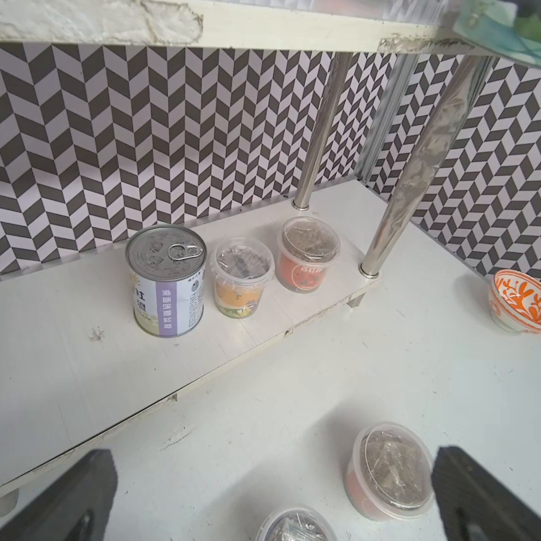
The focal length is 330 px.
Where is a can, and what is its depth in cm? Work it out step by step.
Position in the image: (165, 277)
Edge pixels: (160, 336), (168, 224)
Size in pixels = √((168 − 160)² + (336 − 224)²) = 112 px
Actual size ≈ 10.8 cm
Distance = focal length × actual size / size in pixels = 330 × 10.8 / 112 = 31.8 cm
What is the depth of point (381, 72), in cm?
68.9
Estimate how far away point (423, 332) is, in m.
0.516
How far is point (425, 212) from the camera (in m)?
0.766
